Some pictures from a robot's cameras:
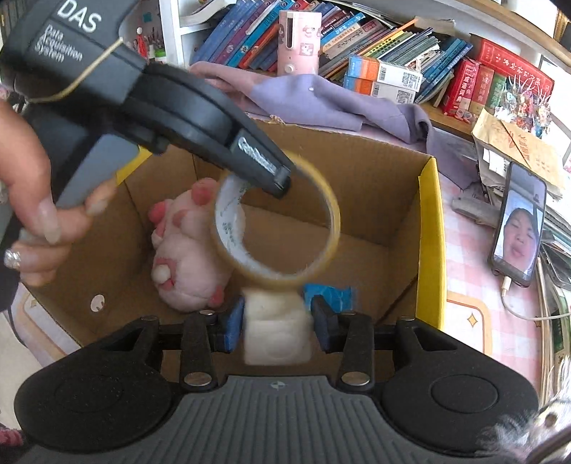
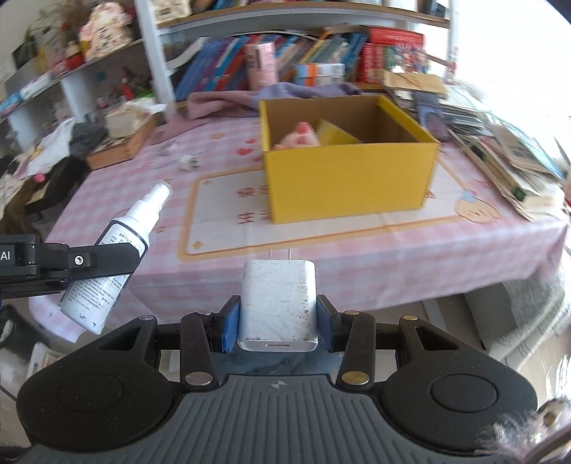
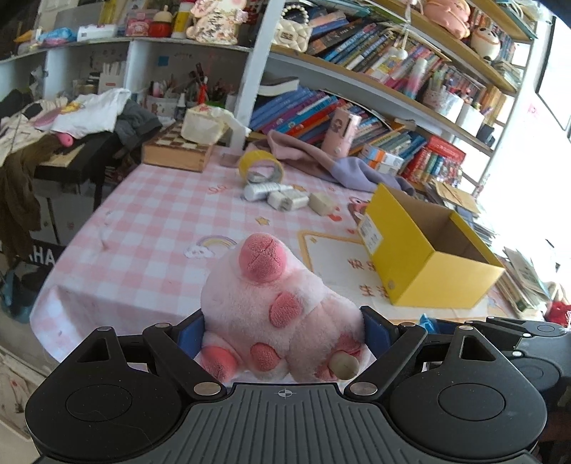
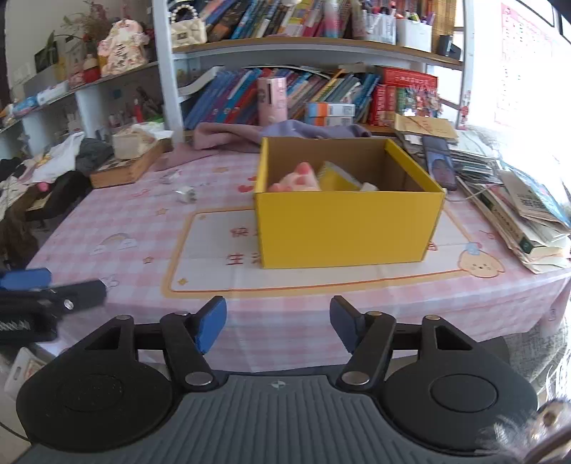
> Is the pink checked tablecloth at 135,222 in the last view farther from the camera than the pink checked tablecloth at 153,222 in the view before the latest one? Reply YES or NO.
YES
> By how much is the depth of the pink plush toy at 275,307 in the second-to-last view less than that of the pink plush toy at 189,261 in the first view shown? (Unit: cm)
6.7 centimeters
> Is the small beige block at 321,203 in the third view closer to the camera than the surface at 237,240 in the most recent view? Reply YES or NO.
NO
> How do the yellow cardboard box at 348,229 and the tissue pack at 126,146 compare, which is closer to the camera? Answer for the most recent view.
the yellow cardboard box
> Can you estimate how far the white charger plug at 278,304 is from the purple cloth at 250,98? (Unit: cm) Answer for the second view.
about 65.3 centimeters
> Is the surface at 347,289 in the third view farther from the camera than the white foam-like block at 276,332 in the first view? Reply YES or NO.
YES
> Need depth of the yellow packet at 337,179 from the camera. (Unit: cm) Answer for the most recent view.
about 42.4 centimeters
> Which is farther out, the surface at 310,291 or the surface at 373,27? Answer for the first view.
the surface at 373,27
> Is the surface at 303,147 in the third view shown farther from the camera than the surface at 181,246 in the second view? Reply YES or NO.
YES
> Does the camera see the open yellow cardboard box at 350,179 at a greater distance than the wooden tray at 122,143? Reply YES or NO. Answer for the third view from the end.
NO
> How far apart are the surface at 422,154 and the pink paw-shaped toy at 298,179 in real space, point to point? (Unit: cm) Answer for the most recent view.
about 40.6 centimeters
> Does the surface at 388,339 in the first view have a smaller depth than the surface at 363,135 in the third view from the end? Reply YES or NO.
YES
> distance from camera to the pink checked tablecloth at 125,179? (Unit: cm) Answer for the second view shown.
about 53.2 centimeters
